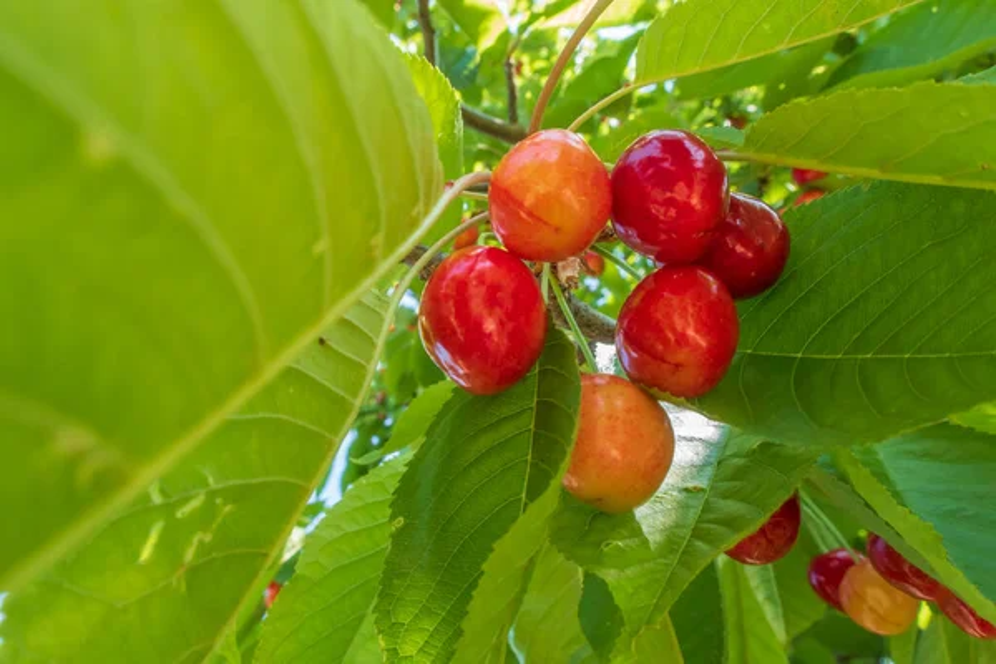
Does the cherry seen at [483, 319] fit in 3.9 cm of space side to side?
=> yep
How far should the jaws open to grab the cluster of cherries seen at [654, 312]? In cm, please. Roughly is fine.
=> 6
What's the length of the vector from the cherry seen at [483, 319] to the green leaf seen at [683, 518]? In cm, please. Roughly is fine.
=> 5
